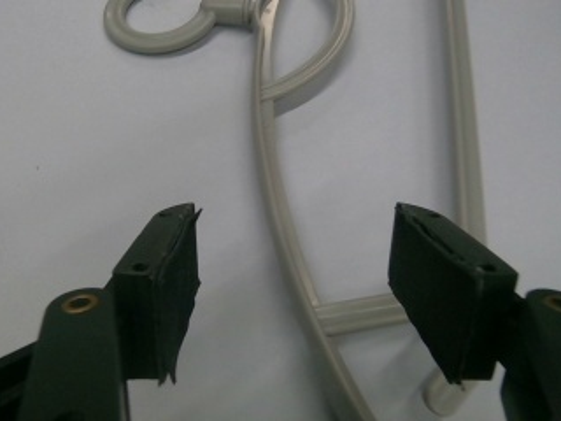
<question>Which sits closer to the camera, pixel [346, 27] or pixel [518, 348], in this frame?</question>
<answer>pixel [518, 348]</answer>
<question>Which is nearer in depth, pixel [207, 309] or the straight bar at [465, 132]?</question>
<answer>pixel [207, 309]</answer>
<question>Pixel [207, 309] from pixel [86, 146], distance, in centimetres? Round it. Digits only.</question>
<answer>9</answer>
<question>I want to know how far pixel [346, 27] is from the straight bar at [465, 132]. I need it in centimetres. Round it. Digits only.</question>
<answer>8</answer>
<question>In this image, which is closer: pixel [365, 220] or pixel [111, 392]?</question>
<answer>pixel [111, 392]</answer>
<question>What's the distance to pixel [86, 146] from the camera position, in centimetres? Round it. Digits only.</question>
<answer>16</answer>
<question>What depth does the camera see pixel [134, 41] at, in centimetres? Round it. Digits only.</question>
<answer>19</answer>
